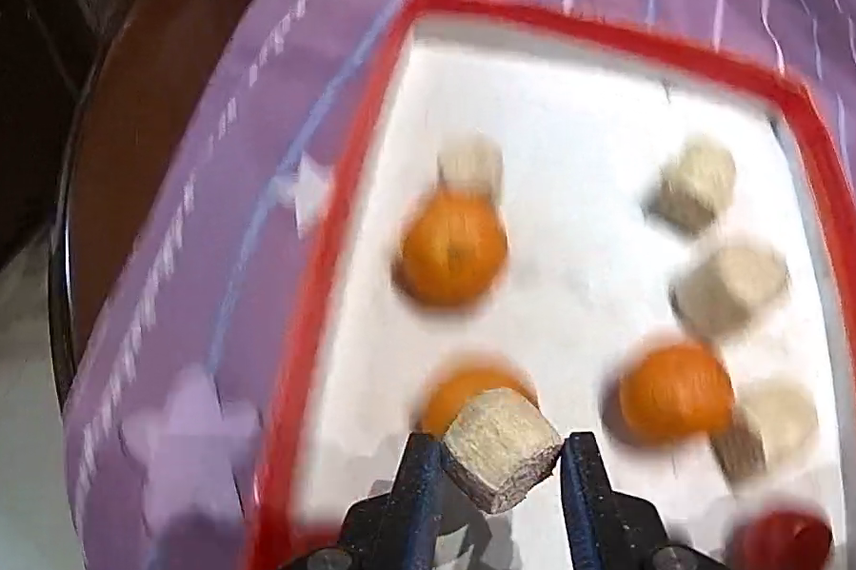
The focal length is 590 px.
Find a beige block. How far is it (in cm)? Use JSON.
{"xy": [502, 448], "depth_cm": 11.1}
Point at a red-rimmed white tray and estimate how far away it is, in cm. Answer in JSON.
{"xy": [604, 23], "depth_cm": 24.7}
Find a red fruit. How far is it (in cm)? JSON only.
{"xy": [782, 542], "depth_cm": 15.1}
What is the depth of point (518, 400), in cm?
11.9
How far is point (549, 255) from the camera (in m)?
0.213
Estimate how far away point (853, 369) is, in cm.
20.3
